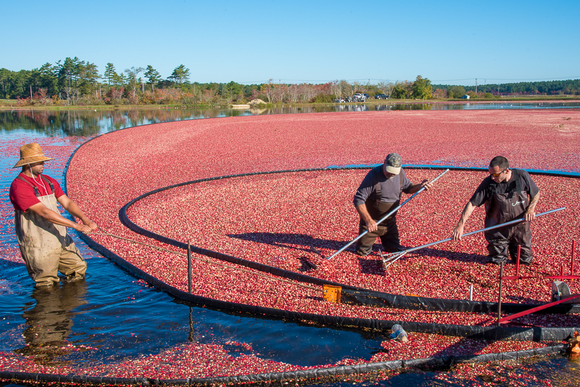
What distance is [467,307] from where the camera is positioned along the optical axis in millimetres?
4974

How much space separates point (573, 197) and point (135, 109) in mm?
58046

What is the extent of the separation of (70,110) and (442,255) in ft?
199

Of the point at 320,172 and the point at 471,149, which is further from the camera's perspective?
the point at 471,149

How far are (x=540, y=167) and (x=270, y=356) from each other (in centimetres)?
1184

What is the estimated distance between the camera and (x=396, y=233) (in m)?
6.34

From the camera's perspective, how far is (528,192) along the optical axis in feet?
18.6

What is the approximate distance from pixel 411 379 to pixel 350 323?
102cm

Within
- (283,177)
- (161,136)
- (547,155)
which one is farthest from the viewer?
(161,136)

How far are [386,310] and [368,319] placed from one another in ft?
1.23

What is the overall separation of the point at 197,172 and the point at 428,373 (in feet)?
35.4

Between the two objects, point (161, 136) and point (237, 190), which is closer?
point (237, 190)

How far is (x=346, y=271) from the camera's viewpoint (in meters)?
6.02

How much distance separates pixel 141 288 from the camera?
6.04 m

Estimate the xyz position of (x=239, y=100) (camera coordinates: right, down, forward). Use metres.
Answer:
(-8.57, -15.94, 76.93)

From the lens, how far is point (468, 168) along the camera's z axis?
12.8 m

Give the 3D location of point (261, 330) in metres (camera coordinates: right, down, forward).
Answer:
(-0.31, 1.48, 4.91)

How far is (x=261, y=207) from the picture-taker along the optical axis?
30.9 ft

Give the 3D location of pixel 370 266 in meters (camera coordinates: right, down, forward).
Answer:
(1.09, 0.99, 6.13)

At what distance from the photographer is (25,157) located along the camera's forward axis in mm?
5337

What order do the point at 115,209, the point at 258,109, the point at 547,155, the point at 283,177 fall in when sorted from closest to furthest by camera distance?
the point at 115,209 → the point at 283,177 → the point at 547,155 → the point at 258,109

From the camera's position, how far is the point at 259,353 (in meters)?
4.45

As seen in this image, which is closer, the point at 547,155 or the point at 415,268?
the point at 415,268
